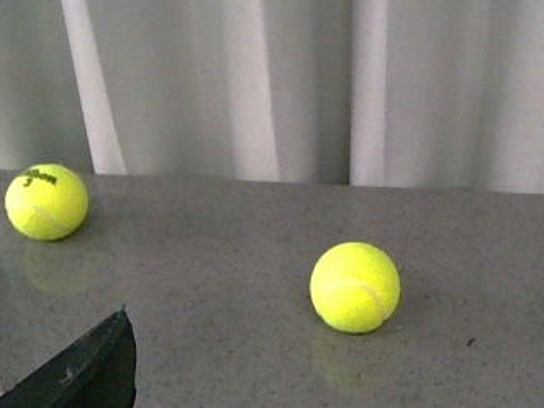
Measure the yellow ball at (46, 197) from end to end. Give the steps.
True size: about 6.7 cm
Opposite edges: (46, 164), (46, 240)
Apparent size = 240 - 164 = 76 px
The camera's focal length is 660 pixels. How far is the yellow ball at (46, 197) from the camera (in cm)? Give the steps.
Depth = focal length * true size / apparent size = 660 * 6.7 / 76 = 58.2 cm
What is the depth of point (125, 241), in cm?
60.1
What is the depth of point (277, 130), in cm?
66.5
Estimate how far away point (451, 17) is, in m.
0.61
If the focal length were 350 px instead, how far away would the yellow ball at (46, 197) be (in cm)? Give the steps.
Depth = focal length * true size / apparent size = 350 * 6.7 / 76 = 30.9 cm
